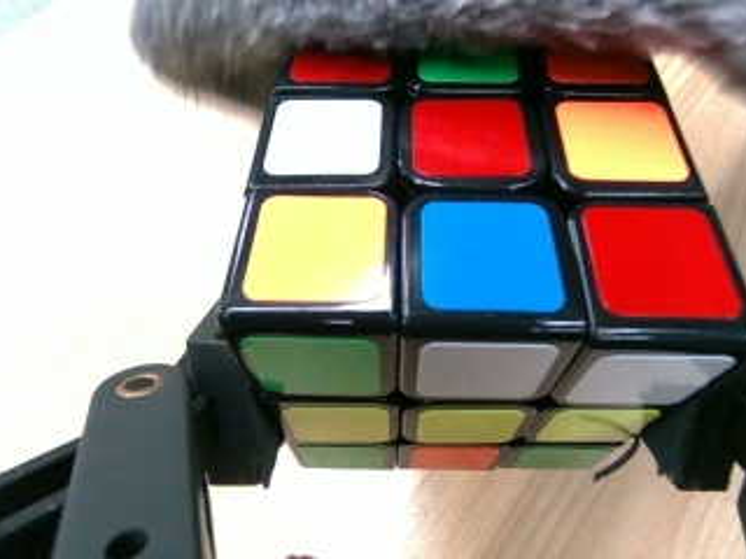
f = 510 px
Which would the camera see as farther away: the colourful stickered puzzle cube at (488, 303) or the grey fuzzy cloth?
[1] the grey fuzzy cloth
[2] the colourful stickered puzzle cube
1

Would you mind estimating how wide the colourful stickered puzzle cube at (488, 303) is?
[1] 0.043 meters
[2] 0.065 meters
2

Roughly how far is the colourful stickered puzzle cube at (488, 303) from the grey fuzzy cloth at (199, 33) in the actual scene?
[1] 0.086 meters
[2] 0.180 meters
1

